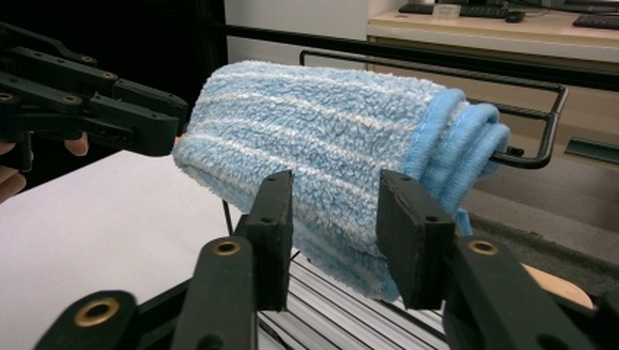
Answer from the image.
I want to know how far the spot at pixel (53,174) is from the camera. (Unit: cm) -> 129 cm.
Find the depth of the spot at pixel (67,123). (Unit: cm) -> 15 cm.
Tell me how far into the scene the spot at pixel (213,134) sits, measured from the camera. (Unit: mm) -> 184 mm.
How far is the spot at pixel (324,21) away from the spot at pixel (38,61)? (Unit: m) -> 1.39 m.
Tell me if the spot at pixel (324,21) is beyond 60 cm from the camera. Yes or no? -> Yes.
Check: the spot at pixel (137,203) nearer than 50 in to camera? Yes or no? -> Yes.
